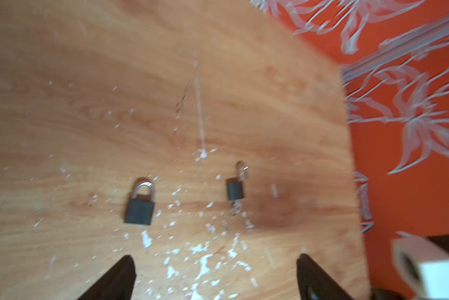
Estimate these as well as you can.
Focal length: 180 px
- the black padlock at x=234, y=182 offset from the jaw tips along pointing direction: 204 millimetres
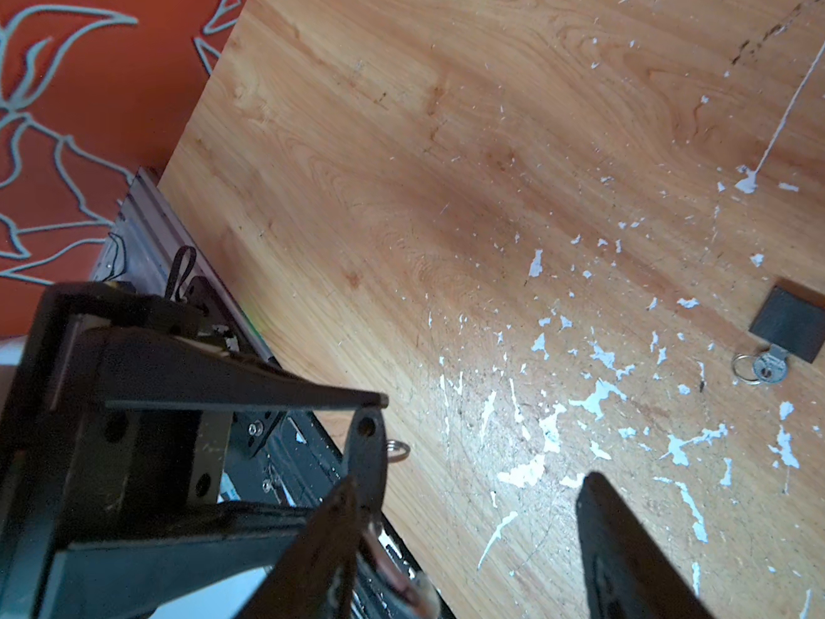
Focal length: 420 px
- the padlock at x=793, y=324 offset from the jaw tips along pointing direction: 127 millimetres
